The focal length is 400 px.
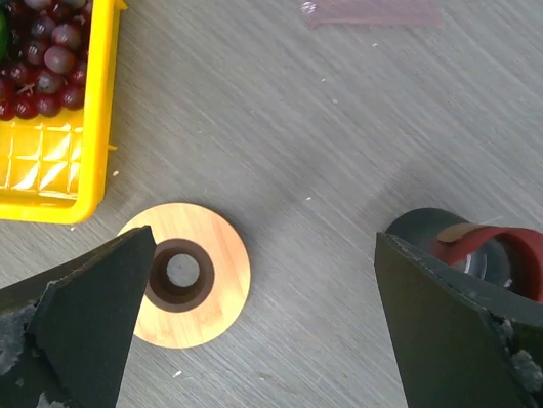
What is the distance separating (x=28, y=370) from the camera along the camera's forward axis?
0.246 ft

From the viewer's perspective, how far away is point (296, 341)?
1.184ft

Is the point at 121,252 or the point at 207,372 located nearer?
the point at 121,252

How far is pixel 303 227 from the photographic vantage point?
36.0cm

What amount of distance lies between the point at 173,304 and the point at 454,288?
0.276m

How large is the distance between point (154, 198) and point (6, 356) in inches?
11.60

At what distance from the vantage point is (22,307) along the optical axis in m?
0.075

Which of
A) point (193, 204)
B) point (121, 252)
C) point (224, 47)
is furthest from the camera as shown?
point (224, 47)

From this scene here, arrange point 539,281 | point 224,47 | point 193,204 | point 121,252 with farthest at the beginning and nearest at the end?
point 224,47 > point 193,204 > point 539,281 > point 121,252

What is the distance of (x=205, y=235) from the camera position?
332 millimetres

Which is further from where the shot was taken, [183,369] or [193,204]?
[183,369]

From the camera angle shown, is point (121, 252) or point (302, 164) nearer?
point (121, 252)

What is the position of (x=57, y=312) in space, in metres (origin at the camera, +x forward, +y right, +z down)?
(0.085, -0.045, 0.023)

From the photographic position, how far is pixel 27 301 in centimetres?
8.0

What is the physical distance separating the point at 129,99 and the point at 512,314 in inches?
13.66

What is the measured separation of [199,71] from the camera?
356 millimetres

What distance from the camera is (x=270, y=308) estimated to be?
36.0cm

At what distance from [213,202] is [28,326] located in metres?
0.284

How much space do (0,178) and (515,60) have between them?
0.480 m

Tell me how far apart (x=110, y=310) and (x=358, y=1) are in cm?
35.1

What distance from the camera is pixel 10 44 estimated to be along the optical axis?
30.0 centimetres

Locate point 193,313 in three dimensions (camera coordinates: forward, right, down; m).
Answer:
(0.332, -0.064, 0.090)

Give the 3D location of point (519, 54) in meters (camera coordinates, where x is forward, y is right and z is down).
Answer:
(0.367, 0.231, -0.139)
